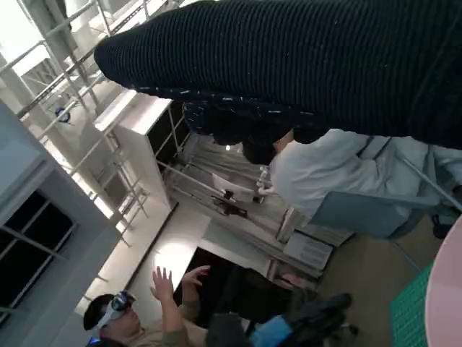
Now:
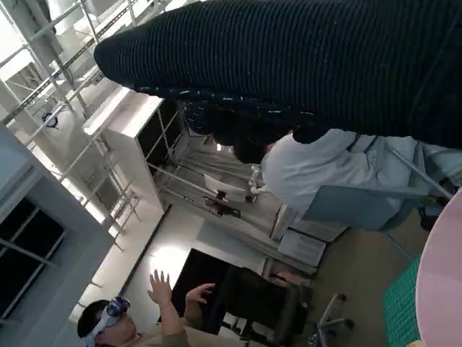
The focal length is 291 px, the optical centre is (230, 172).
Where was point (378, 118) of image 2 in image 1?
on the gripper
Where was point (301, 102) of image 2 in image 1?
on the gripper
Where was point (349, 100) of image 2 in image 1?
on the gripper
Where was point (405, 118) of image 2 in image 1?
on the gripper
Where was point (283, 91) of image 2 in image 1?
on the gripper
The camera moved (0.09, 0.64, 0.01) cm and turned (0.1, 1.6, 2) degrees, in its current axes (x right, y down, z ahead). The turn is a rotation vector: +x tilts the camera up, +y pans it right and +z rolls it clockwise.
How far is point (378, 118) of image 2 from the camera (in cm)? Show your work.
Match in image 1: it moves with the camera, so can't triangulate
Estimated depth ~ 6.0 cm
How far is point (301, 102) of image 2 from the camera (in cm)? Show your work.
Match in image 1: it moves with the camera, so can't triangulate
Estimated depth ~ 6.4 cm
